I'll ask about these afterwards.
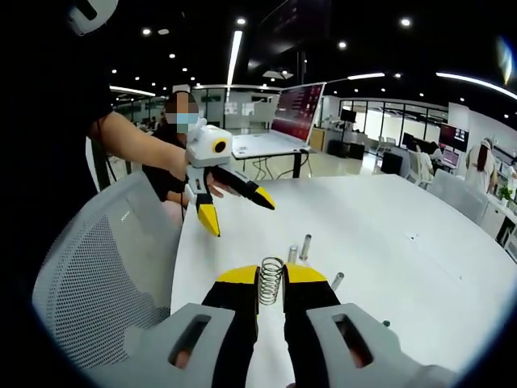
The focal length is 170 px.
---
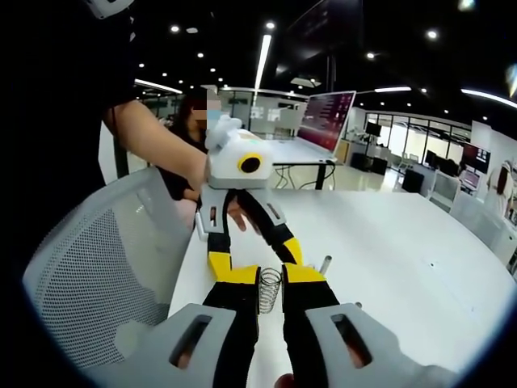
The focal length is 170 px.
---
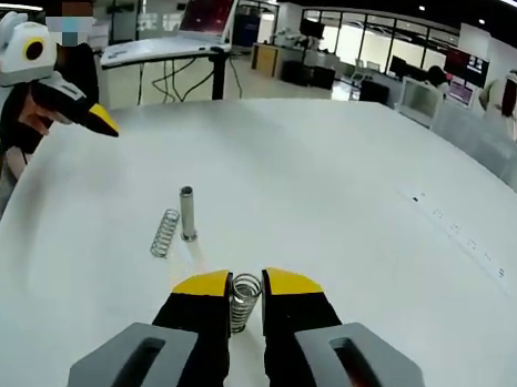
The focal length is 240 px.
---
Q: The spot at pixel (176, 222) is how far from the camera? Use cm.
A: 23.1 centimetres
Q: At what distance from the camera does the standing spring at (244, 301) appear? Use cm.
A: 11.8 centimetres
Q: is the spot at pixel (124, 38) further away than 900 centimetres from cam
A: No
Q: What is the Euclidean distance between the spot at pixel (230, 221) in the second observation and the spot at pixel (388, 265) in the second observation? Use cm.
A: 40.6 centimetres
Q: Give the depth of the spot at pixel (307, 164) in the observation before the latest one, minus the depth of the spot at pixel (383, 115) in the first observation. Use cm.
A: -385.1 centimetres
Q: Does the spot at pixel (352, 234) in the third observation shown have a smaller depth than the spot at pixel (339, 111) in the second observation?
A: Yes
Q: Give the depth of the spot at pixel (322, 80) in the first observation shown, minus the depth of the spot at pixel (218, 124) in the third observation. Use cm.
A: 415.9 centimetres
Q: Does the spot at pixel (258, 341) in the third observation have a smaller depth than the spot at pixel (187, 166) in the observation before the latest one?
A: Yes
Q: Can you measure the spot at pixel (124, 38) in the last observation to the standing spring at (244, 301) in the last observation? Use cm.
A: 586.2 centimetres
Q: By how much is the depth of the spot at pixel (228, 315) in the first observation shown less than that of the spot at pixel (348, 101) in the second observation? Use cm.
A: 39.9 centimetres
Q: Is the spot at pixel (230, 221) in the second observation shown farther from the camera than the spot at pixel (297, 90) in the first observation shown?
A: No
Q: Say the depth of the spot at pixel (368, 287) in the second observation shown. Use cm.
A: 24.2 centimetres
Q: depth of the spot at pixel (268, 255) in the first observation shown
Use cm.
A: 32.2 centimetres
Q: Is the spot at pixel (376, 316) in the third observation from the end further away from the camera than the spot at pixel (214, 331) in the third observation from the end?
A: Yes
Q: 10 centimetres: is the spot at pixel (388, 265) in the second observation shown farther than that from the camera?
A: Yes
